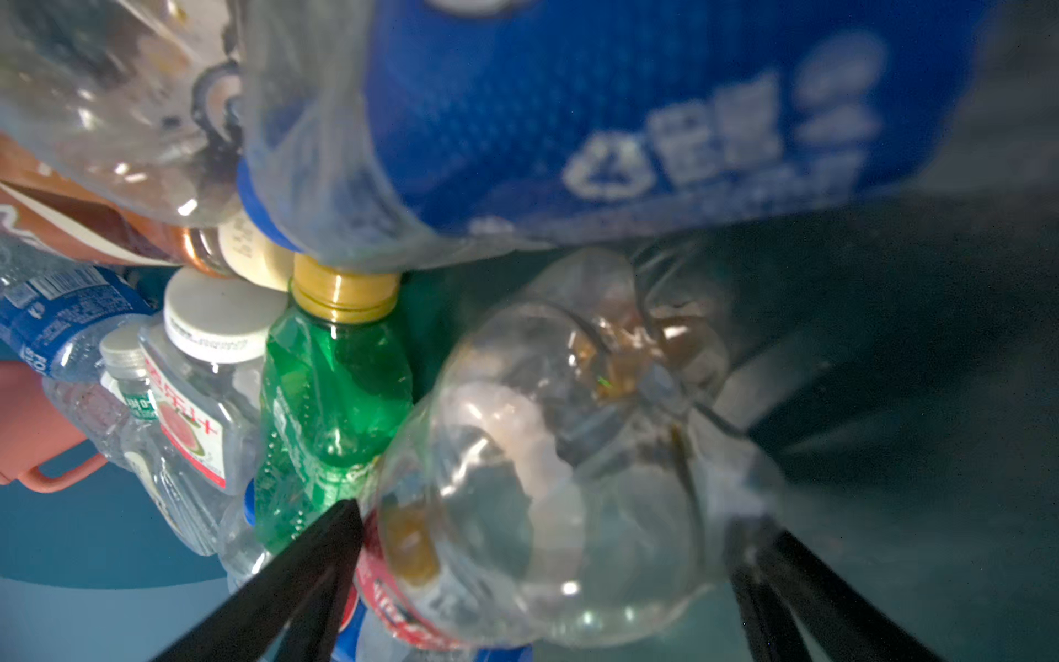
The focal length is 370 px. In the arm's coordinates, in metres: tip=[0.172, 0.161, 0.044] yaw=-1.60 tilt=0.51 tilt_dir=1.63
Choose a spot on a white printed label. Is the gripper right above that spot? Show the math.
White printed label: at (193, 428)
Going straight down, the gripper lands at: (570, 434)
Gap right in the image: about -0.168 m
Gap up in the image: about -0.042 m
Image right, in the arm's axes = (cos(yaw), sin(yaw)) = (cos(-1.60), sin(-1.60)) = (-0.029, -1.000)
Image up, in the arm's axes = (-sin(yaw), cos(yaw)) = (1.000, -0.029)
Move = gap right * image right + gap up * image up = -0.168 * (-0.029, -1.000) + (-0.042) * (1.000, -0.029) = (-0.037, 0.169) m
Goal = tip + move = (0.172, 0.161) + (-0.037, 0.169) = (0.135, 0.330) m
Distance to move = sqrt((-0.037)^2 + 0.169^2) = 0.173 m
Lined up (within 0.02 m)? 0.173 >= 0.02, so no
